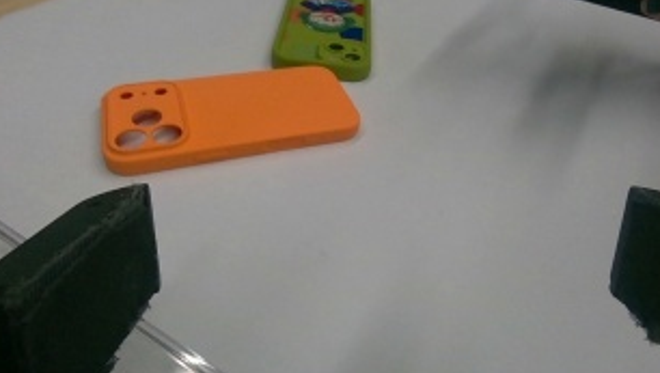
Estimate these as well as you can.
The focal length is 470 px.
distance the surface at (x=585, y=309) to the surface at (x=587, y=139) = 5.8 in.
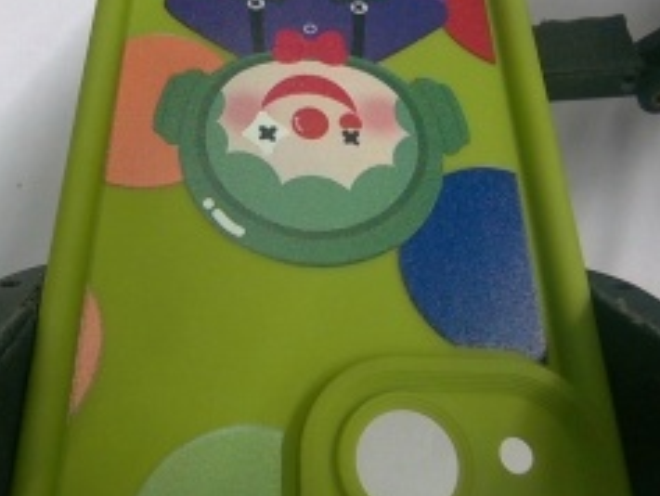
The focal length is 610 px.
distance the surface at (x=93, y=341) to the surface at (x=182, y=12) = 2.1 in.
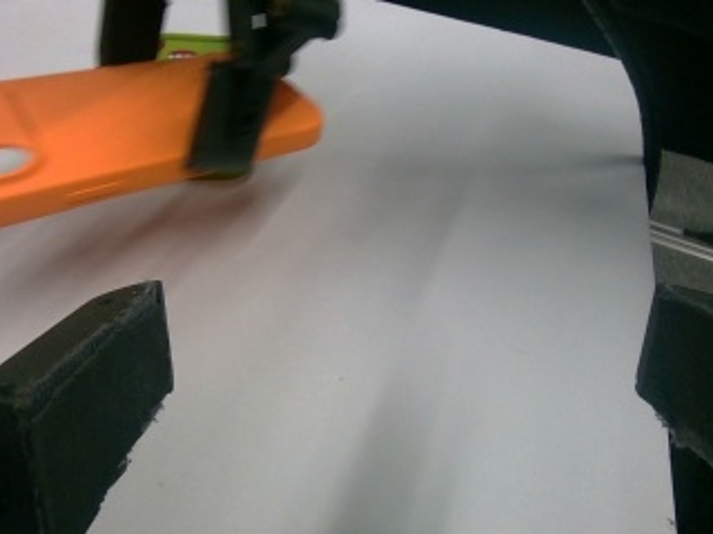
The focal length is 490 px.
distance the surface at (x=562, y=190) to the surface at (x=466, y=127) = 3.1 in.
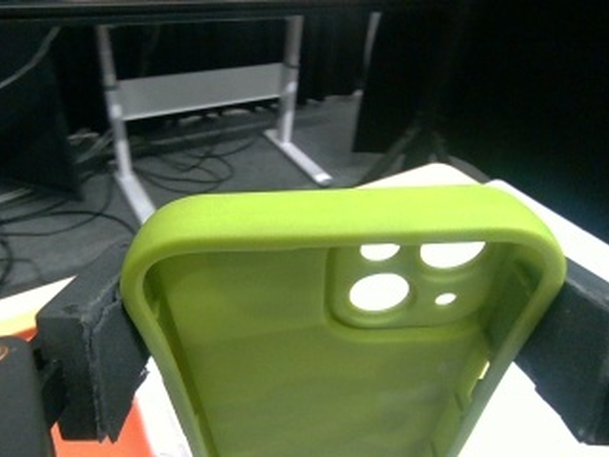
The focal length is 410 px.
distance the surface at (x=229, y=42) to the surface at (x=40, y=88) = 33.9 in.
